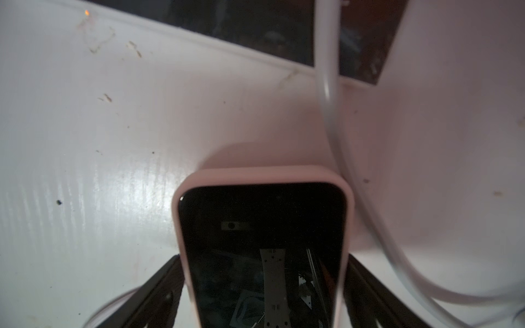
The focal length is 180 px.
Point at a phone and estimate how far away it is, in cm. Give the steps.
Position in the image: (263, 222)
Opposite edges: (179, 246), (348, 246)
Size in the image = 348 − 179 = 169 px
True size ≈ 7.3 cm
Depth = focal length × true size / size in the image = 180 × 7.3 / 169 = 7.8 cm
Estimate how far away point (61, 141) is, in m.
0.084
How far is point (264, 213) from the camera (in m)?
0.077
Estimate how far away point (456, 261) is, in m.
0.103
